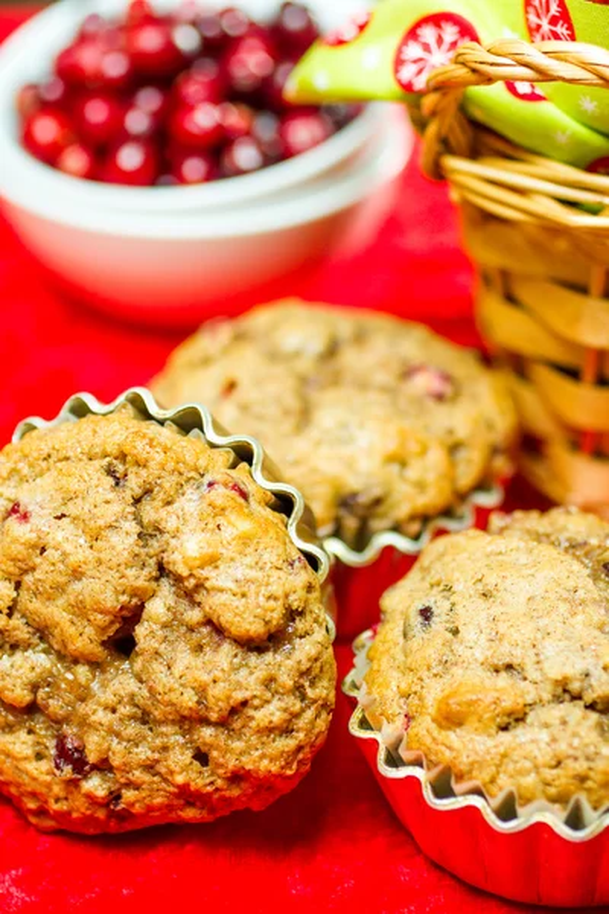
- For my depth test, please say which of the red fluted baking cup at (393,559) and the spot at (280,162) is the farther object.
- Of the red fluted baking cup at (393,559) and the spot at (280,162), the camera is farther from the spot at (280,162).
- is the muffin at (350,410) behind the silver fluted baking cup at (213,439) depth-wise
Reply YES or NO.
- YES.
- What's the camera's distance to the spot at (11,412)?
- The spot at (11,412) is at a depth of 37.6 centimetres.
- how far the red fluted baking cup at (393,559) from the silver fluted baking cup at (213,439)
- The straight-line distance between the red fluted baking cup at (393,559) and the silver fluted baking cup at (213,439) is 5.5 centimetres.
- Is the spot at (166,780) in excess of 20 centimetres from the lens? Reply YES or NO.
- YES.
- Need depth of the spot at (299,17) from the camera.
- The spot at (299,17) appears at a camera distance of 40.3 centimetres.
